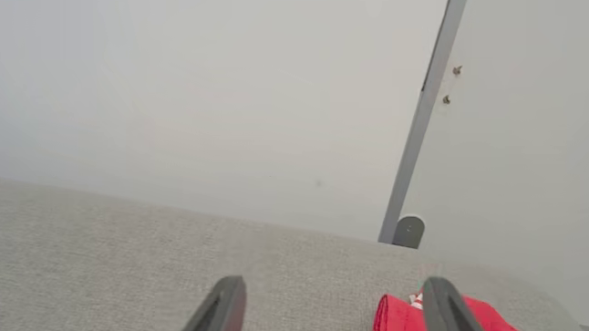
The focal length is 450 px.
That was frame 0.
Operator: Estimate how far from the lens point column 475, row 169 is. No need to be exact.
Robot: 25 in
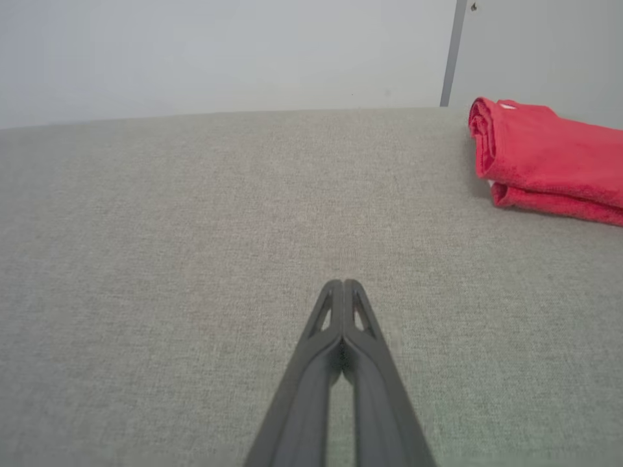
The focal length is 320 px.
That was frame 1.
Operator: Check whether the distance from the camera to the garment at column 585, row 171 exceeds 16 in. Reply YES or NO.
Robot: NO
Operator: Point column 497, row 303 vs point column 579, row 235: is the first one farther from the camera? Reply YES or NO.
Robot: NO
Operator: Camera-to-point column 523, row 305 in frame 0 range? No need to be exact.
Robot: 15 in
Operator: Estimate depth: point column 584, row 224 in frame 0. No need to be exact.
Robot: 26 in
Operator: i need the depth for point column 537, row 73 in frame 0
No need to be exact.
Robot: 23 in
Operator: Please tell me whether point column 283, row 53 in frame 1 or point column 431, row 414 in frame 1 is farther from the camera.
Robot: point column 283, row 53 in frame 1
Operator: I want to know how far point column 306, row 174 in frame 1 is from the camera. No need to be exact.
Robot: 11 in
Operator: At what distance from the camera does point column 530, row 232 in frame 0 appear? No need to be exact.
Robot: 27 in
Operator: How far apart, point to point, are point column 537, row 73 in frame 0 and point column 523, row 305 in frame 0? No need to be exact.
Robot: 13 in
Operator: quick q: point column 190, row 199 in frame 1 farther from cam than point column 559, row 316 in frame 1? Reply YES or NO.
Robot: YES
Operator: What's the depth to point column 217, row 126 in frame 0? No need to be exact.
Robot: 23 in
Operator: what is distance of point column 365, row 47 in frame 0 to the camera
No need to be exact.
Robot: 21 in
